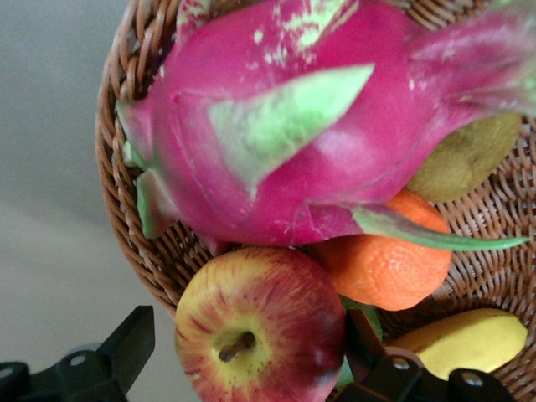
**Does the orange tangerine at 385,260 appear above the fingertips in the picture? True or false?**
true

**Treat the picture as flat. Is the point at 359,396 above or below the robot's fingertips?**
below

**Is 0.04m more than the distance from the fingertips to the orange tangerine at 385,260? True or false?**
false

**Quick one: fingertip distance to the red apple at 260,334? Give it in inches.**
1.9in

